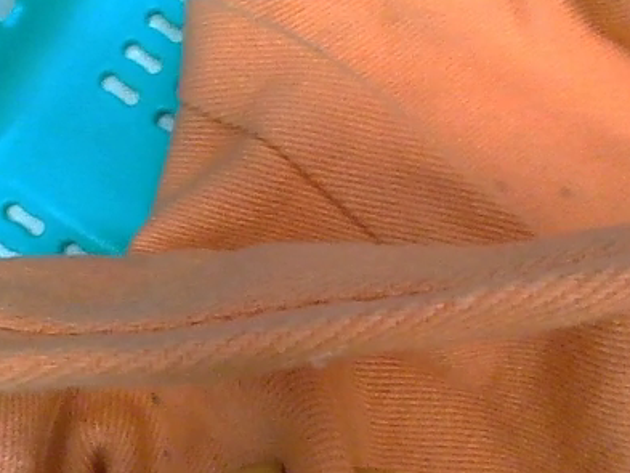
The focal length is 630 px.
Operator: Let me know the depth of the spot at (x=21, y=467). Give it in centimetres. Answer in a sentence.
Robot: The z-distance from the camera to the spot at (x=21, y=467) is 9 centimetres.
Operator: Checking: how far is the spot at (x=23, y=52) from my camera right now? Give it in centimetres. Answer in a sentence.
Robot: In camera coordinates, the spot at (x=23, y=52) has a depth of 13 centimetres.
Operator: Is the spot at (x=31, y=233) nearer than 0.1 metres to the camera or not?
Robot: No.
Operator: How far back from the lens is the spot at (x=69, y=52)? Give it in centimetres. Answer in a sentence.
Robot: From the viewpoint of this photo, the spot at (x=69, y=52) is 14 centimetres away.
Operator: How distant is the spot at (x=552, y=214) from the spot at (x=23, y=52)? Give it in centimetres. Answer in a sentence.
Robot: Measured point to point, the spot at (x=23, y=52) and the spot at (x=552, y=214) are 12 centimetres apart.
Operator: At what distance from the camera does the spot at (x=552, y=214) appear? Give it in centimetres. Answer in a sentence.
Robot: The camera sees the spot at (x=552, y=214) at a depth of 14 centimetres.
